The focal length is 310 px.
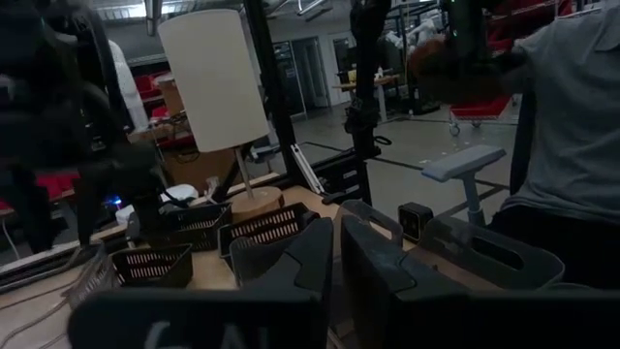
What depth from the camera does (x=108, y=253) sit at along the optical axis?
678mm

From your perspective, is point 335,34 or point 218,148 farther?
point 335,34

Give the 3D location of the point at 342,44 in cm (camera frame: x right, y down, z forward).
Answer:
(46.2, -205.8, 481.8)

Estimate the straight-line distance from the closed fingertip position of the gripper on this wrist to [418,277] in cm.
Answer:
4.7

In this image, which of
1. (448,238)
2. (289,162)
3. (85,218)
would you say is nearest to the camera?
(85,218)

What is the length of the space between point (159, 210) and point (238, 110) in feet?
1.014

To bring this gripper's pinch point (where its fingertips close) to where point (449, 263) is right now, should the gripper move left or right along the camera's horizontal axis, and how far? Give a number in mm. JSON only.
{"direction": "right", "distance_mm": 174}

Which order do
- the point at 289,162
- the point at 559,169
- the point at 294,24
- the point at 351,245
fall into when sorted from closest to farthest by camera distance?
the point at 351,245, the point at 559,169, the point at 289,162, the point at 294,24

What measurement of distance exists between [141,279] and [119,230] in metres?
0.302

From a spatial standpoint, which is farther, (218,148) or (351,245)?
(218,148)

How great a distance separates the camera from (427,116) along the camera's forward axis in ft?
15.265

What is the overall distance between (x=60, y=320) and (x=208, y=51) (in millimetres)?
508

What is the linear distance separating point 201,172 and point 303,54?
2.914 meters

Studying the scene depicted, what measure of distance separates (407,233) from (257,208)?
321 millimetres

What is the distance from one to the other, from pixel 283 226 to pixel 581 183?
0.538 meters

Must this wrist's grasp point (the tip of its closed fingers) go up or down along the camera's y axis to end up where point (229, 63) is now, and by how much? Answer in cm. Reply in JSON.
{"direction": "up", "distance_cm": 24.5}

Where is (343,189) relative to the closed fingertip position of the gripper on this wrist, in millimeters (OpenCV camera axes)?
(77, 14, 778)

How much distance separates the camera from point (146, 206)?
0.705 m

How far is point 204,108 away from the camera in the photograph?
24.71 inches

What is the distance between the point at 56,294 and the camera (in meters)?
0.548

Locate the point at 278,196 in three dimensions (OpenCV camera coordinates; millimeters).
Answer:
(-77, 42, 712)

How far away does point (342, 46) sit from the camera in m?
4.825

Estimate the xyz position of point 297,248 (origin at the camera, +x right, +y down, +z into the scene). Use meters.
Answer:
(-0.004, 0.017, 0.077)

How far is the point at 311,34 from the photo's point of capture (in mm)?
4640

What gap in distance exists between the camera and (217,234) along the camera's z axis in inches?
22.01

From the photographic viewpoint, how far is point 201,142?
654 millimetres

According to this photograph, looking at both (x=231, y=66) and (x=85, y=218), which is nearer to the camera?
(x=85, y=218)
